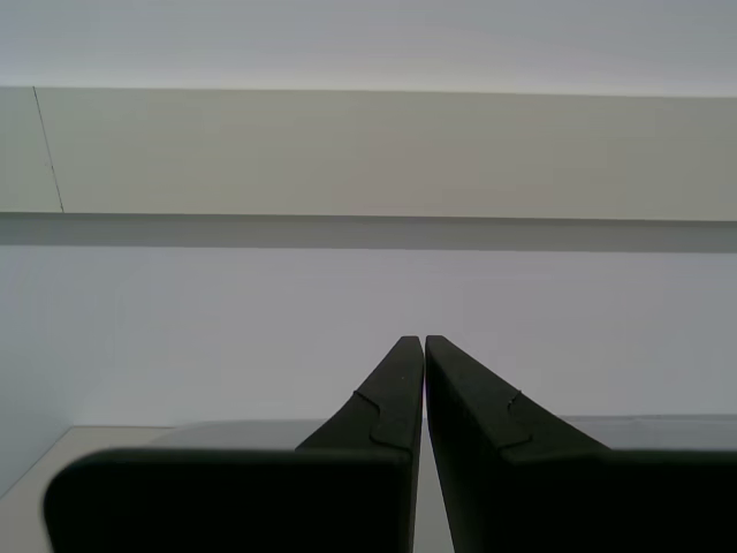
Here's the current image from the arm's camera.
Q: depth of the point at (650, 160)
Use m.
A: Approximately 0.414 metres.
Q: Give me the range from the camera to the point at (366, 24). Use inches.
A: It's 16.2 inches away.
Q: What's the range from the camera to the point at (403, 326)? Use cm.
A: Depth: 53.6 centimetres.
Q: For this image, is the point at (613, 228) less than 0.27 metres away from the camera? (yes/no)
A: No.
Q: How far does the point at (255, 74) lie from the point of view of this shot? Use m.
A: It's about 0.425 metres away.
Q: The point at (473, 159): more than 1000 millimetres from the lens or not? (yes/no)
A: No.
